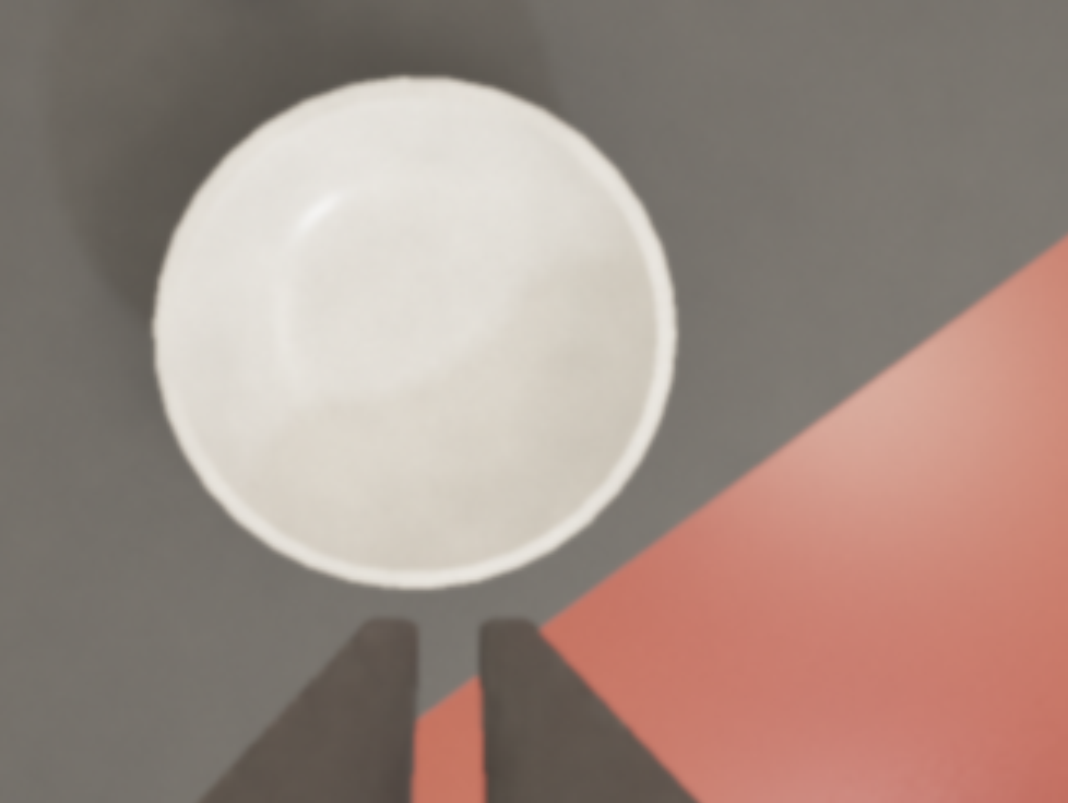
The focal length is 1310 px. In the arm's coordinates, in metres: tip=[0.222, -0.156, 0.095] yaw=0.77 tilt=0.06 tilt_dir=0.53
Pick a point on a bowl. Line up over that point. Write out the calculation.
Bowl: at (414, 332)
Spot straight below the gripper: (412, 353)
Gap right in the picture ≈ 0.001 m
Gap up in the picture ≈ 0.005 m
Picture right, in the arm's axes = (cos(yaw), sin(yaw)) = (cos(0.77), sin(0.77)) = (0.718, 0.696)
Picture up, in the arm's axes = (-sin(yaw), cos(yaw)) = (-0.696, 0.718)
Move = gap right · picture right + gap up · picture up = 0.001 · (0.718, 0.696) + 0.005 · (-0.696, 0.718) = (-0.003, 0.004) m
Target = tip + move = (0.222, -0.156) + (-0.003, 0.004) = (0.219, -0.152) m
Length of the move = √((-0.003)² + 0.004²) = 0.005 m
Lined up to begin with (within 0.02 m)? 0.005 < 0.02, so yes
